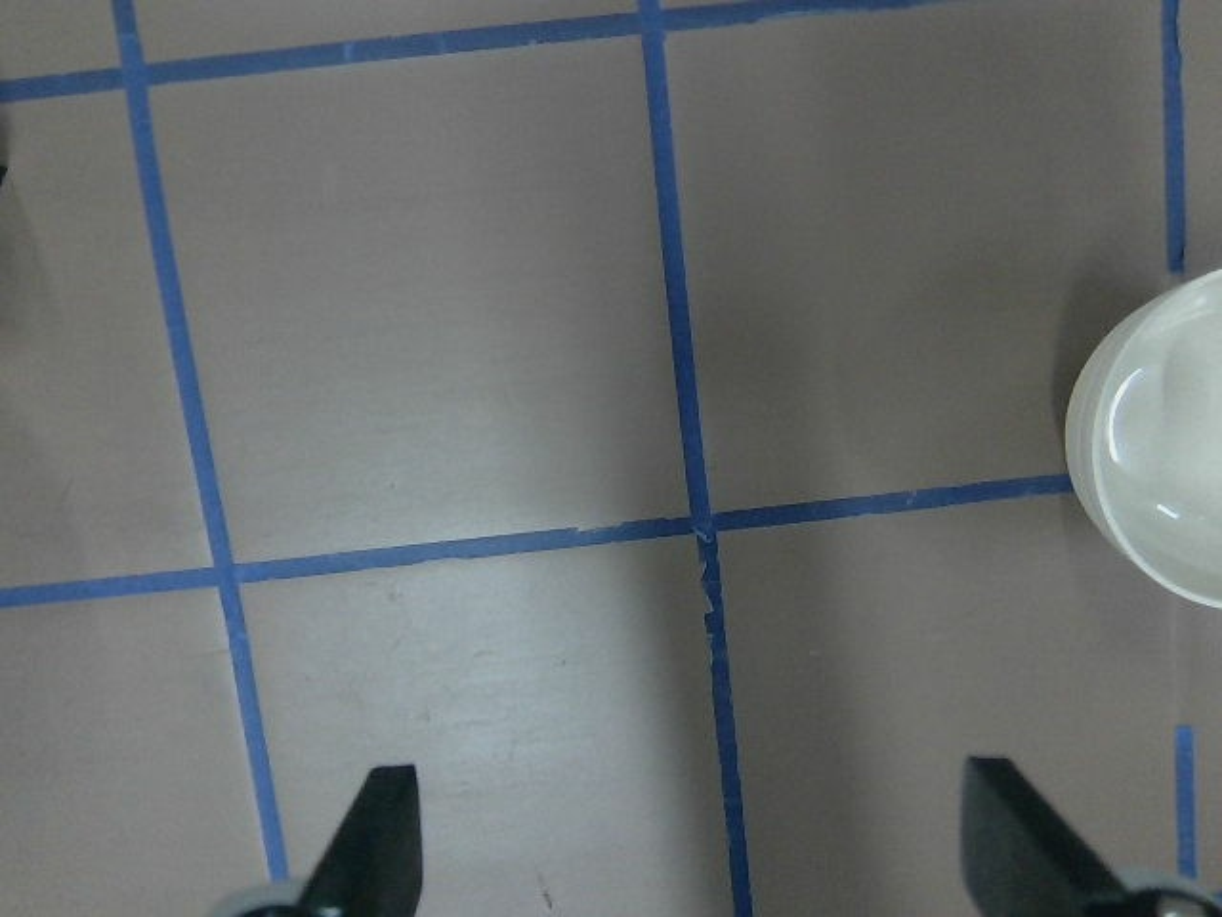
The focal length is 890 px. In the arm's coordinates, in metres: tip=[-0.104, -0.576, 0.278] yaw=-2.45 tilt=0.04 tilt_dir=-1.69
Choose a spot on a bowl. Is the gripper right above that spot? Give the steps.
Bowl: pixel (1142, 421)
Spot straight below the gripper: (630, 526)
Error right in the image ≈ 0.256 m
Error up in the image ≈ 0.048 m
Image right, in the arm's axes = (cos(yaw), sin(yaw)) = (cos(-2.45), sin(-2.45)) = (-0.770, -0.638)
Image up, in the arm's axes = (-sin(yaw), cos(yaw)) = (0.638, -0.770)
Move = error right · image right + error up · image up = 0.256 · (-0.770, -0.638) + 0.048 · (0.638, -0.770) = (-0.166, -0.200) m
Goal = tip + move = (-0.104, -0.576) + (-0.166, -0.200) = (-0.270, -0.776) m
Length of the move = √((-0.166)² + (-0.200)²) = 0.260 m
Lined up (within 0.02 m)? 0.260 ≥ 0.02, so no
